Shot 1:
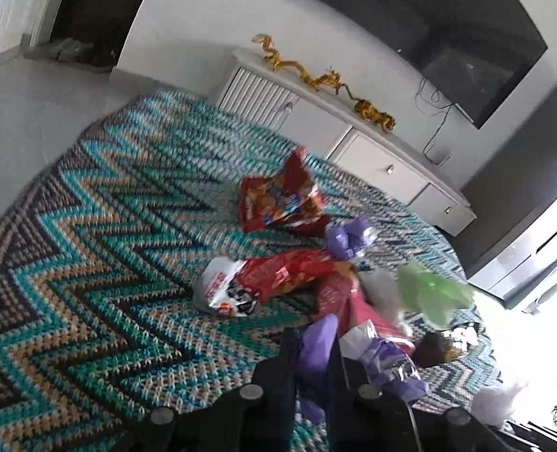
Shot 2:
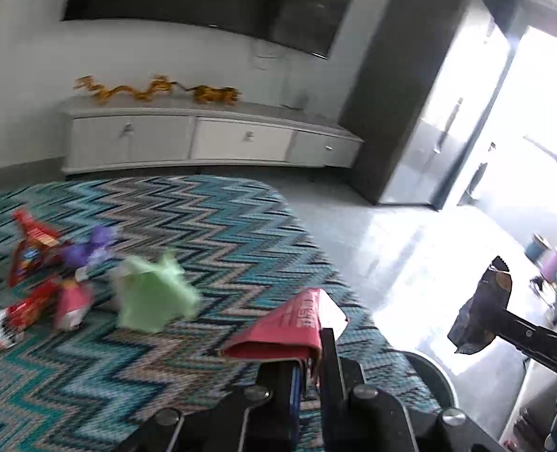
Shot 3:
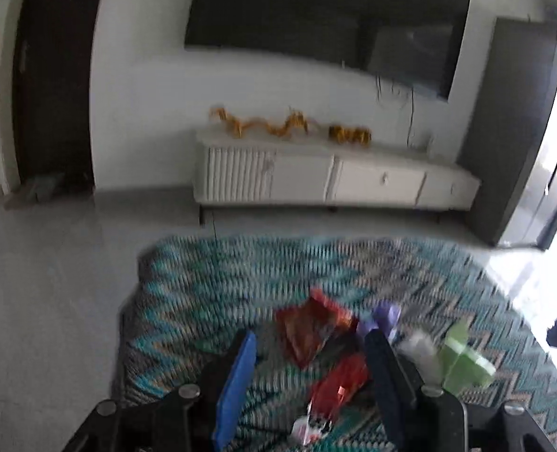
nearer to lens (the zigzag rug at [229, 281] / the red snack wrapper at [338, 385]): The red snack wrapper.
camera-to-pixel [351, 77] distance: 140.4 centimetres.
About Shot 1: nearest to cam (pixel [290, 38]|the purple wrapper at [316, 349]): The purple wrapper at [316, 349].
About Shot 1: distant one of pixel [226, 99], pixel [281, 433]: Pixel [226, 99].
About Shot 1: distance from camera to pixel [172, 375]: 13.3 centimetres.
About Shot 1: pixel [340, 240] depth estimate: 25.4 centimetres.
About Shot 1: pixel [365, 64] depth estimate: 129.7 centimetres.
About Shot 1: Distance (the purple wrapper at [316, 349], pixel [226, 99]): 122.5 centimetres.
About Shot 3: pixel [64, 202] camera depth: 136.9 centimetres.
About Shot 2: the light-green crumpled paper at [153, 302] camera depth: 24.2 centimetres.
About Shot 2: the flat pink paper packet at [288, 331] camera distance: 10.8 centimetres.
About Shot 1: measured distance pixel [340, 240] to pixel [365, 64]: 140.6 centimetres.
